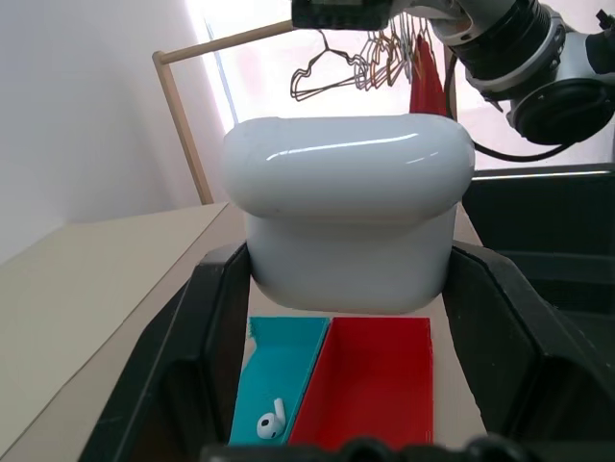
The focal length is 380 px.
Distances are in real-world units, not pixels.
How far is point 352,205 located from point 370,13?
0.533 feet

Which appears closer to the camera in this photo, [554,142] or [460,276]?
[460,276]

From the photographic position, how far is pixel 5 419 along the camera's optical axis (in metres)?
0.329

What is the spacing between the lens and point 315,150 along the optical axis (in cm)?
7.4

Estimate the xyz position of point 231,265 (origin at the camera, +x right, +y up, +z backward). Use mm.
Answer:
(-17, -7, -84)

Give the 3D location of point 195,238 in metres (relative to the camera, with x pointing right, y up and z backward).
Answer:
(-0.189, -0.010, -0.639)

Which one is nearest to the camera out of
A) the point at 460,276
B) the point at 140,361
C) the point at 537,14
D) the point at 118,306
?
the point at 140,361

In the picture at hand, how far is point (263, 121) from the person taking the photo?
81mm

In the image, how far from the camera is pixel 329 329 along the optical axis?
0.285 metres

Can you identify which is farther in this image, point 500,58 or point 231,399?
point 500,58

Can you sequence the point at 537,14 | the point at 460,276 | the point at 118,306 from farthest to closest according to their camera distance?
the point at 118,306
the point at 537,14
the point at 460,276

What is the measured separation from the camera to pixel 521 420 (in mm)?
65

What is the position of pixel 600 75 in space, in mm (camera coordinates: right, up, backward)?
(201, 108, -257)

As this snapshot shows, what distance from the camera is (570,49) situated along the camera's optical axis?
260mm

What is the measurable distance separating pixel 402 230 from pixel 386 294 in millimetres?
17

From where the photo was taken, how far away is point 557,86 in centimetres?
26.2

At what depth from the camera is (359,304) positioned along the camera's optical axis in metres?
0.094

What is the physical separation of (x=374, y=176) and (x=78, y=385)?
0.392 m

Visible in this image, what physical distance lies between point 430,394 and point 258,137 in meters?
0.223

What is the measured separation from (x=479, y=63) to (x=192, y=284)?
0.899ft

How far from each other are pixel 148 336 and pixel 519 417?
65mm

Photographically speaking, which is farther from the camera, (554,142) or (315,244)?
(554,142)

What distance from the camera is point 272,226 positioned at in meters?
0.088
